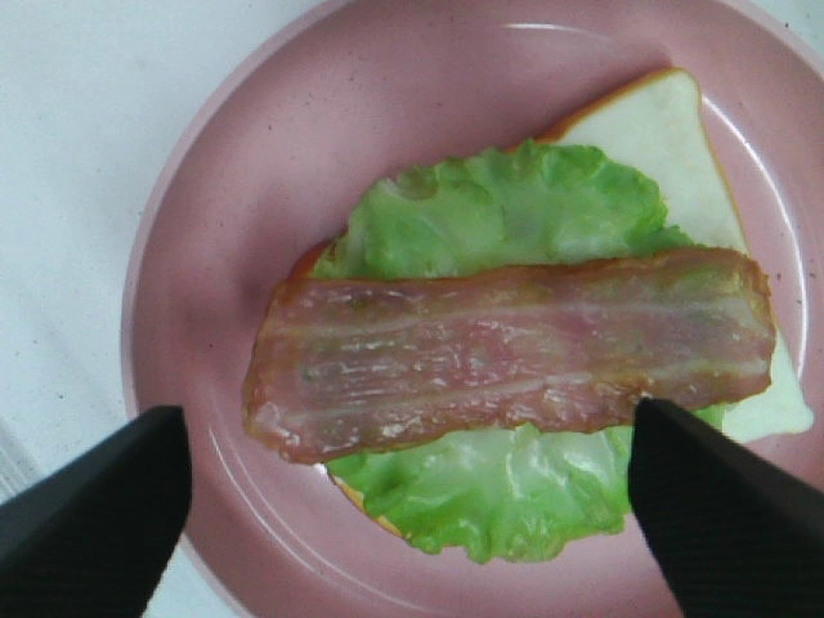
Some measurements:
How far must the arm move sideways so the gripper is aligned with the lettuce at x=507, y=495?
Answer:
right by 2.7 centimetres
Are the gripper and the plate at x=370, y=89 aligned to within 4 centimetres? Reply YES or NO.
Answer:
NO
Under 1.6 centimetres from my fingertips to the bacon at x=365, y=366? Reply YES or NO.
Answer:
NO
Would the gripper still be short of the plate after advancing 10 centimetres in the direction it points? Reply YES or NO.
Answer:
NO
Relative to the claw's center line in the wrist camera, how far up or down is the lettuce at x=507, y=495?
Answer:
down by 4.4 centimetres
